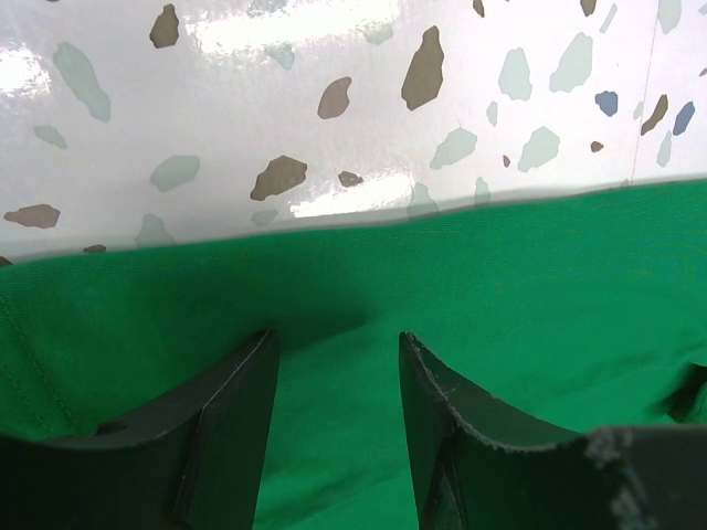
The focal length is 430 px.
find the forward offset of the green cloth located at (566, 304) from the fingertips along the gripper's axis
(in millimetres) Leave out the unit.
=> 47
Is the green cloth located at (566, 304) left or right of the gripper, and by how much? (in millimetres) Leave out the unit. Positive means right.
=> 110
